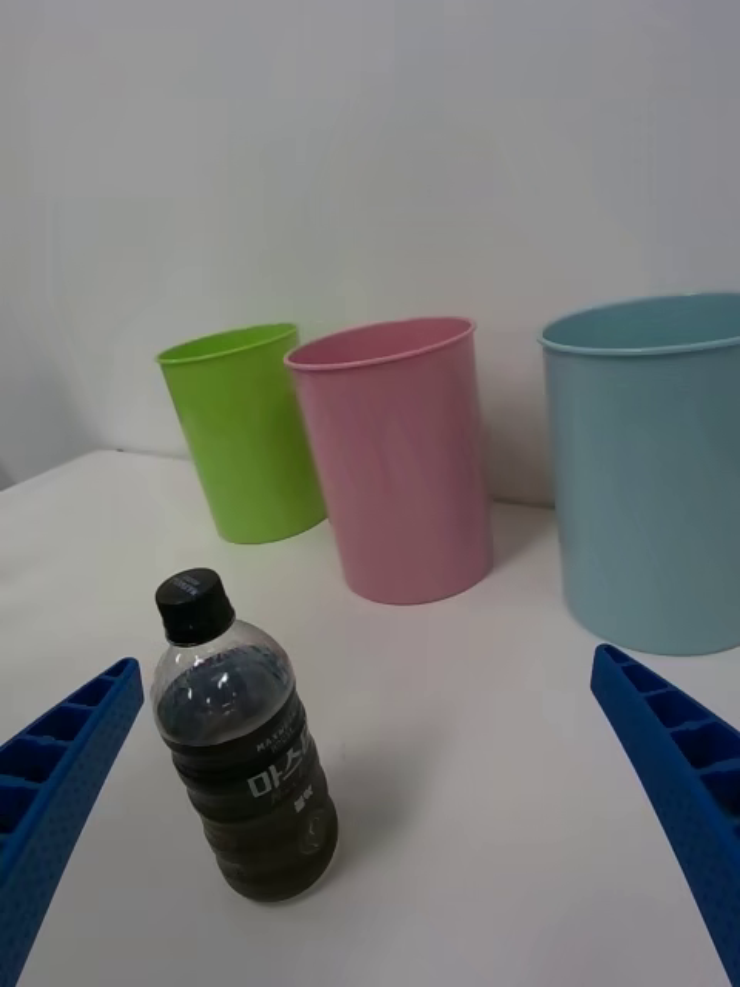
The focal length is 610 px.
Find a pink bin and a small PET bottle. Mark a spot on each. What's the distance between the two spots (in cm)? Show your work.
Pink bin: at (395, 457), depth ≈ 47.4 cm
Small PET bottle: at (242, 744), depth ≈ 27.1 cm
Offset across the image ≈ 16.3 cm
Depth offset = 47.4 - 27.1 = 20.3 cm
Total distance = √(offset across the image² + depth offset²) = √(16.3² + 20.3²) = 26.0 cm
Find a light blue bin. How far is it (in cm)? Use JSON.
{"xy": [655, 471], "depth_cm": 37.0}
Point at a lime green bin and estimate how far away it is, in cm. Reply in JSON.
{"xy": [242, 432], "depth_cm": 63.7}
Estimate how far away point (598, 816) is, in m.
0.326
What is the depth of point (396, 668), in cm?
46.4
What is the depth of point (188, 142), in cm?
71.7
